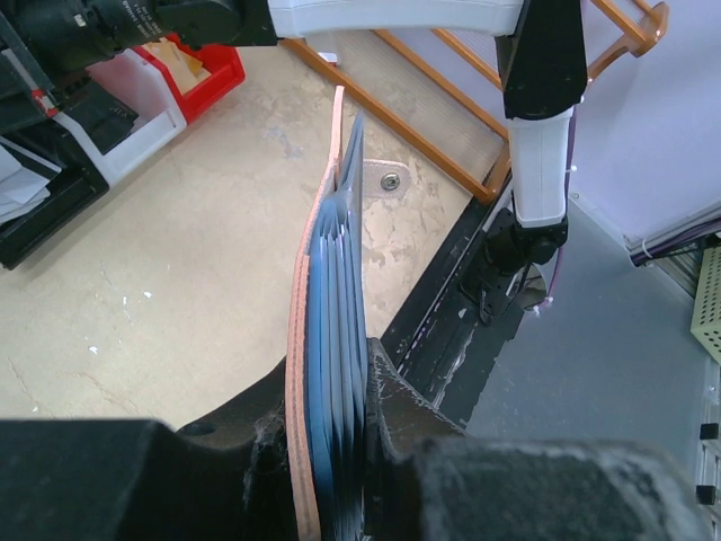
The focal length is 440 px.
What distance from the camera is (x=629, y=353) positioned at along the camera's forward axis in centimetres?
73.4

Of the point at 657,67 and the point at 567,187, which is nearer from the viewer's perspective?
the point at 567,187

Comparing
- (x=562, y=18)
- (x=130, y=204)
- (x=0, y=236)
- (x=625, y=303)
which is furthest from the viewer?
(x=625, y=303)

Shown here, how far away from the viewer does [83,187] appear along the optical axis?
424mm

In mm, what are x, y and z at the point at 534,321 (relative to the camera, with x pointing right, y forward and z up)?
(257, 666, -72)

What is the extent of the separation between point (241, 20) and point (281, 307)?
295 millimetres

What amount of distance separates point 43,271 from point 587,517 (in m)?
0.502

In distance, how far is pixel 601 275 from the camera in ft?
2.577

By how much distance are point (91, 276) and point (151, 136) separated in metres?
0.164

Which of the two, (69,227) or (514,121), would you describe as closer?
(514,121)

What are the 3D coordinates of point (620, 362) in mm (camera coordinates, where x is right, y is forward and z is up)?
(418, 715, -145)

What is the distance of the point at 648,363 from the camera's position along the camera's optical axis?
2.448 ft

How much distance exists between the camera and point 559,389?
0.634 metres

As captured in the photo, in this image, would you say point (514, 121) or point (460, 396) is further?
point (460, 396)

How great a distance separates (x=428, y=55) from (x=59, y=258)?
65.8cm

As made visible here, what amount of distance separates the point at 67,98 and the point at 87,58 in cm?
3.6

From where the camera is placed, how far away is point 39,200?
1.376ft

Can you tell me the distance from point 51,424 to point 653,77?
84.8 centimetres

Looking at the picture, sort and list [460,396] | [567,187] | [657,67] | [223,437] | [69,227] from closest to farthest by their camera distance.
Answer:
[223,437] → [69,227] → [567,187] → [460,396] → [657,67]

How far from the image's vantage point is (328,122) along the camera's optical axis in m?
0.650

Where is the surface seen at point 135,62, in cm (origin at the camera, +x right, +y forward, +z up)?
(-24.5, 46.0, 22.5)

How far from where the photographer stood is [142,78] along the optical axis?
470 mm

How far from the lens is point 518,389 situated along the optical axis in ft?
1.971
